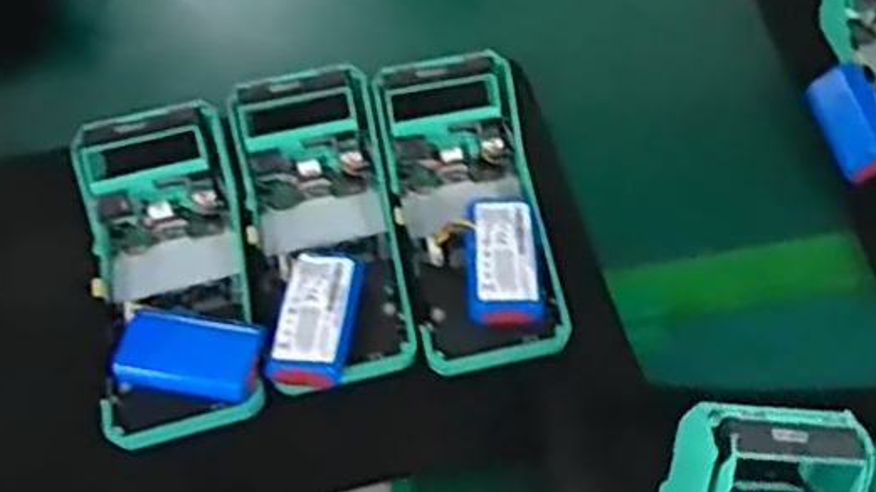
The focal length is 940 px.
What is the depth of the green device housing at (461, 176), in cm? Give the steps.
Edges: (441, 58), (505, 366)
Real size ≈ 16.6 cm
Apparent size = sqrt((505 - 441)^2 + (366 - 58)^2) = 315 px
Distance from the camera = focal length * real size / apparent size = 940 * 16.6 / 315 = 49.5 cm
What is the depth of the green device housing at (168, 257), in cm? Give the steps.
Edges: (145, 110), (186, 438)
Real size ≈ 17.2 cm
Apparent size = sqrt((186 - 145)^2 + (438 - 110)^2) = 331 px
Distance from the camera = focal length * real size / apparent size = 940 * 17.2 / 331 = 48.8 cm
